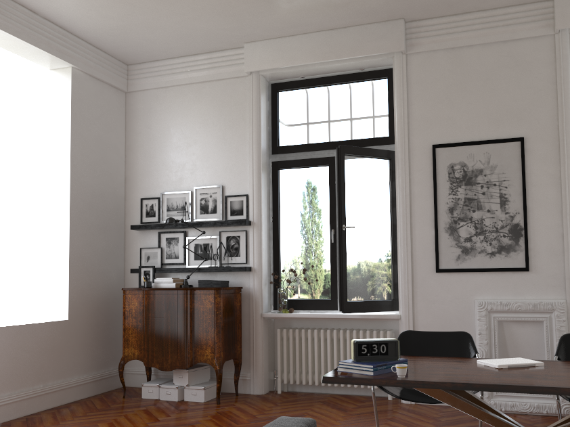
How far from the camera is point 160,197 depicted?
7.29m

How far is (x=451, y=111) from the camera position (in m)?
6.24

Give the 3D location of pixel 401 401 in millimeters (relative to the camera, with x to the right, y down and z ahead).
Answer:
(1205, 1942, 6126)

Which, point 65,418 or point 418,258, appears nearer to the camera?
point 65,418

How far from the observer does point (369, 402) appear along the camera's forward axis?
613cm

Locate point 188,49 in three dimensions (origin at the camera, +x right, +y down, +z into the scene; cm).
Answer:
(-113, -193, 713)

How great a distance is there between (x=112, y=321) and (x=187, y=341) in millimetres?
1346

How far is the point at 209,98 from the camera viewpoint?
23.7 feet

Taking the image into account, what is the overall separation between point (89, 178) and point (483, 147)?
430cm

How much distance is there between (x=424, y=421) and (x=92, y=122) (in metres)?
4.83

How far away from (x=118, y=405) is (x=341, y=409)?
2.31m

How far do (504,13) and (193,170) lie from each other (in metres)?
3.78

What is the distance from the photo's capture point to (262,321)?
6.72 metres

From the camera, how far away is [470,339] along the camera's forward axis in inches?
180

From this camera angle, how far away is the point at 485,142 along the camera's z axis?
607 centimetres

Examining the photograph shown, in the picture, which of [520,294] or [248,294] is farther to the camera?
[248,294]

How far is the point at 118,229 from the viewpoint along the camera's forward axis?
7.32 metres

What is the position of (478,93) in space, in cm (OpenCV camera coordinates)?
(197, -122, 616)

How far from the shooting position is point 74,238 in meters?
6.56

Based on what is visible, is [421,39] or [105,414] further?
[421,39]

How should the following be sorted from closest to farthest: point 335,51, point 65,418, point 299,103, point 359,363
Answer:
point 359,363 < point 65,418 < point 335,51 < point 299,103

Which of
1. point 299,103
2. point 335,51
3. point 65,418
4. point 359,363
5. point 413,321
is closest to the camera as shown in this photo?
point 359,363

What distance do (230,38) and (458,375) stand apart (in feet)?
15.8
